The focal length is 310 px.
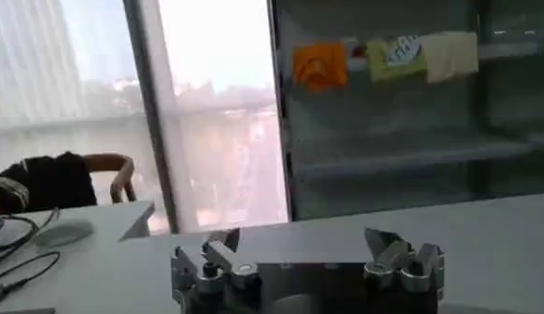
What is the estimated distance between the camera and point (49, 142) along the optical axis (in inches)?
70.21

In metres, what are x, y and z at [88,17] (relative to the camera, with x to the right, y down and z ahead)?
(-0.940, -0.712, 1.619)

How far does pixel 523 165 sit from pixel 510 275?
55.49 inches

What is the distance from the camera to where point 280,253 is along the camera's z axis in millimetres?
502

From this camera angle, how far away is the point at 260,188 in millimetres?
1765

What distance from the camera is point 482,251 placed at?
44.3 centimetres

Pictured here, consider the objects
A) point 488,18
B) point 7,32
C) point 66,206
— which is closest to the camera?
point 488,18

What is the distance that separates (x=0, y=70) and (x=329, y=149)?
1771mm

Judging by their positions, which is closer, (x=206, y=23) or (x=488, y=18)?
(x=488, y=18)

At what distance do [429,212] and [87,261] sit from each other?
626 millimetres

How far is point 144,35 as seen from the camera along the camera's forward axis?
1.614m

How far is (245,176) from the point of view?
5.754 feet

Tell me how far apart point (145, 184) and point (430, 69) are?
156.8cm

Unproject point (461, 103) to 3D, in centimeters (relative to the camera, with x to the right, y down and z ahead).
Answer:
(90.5, -25.6, 143.8)

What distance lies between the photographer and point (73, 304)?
0.442 m

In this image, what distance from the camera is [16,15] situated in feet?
5.329

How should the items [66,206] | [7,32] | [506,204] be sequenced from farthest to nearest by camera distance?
[7,32] → [66,206] → [506,204]

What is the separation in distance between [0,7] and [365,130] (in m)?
1.921

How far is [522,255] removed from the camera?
0.424 m

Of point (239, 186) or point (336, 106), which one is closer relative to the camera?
point (336, 106)

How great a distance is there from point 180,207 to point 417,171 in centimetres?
131.5

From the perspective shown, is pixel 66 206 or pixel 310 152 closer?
pixel 310 152

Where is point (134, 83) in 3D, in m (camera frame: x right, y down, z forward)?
(-0.737, -0.393, 1.689)
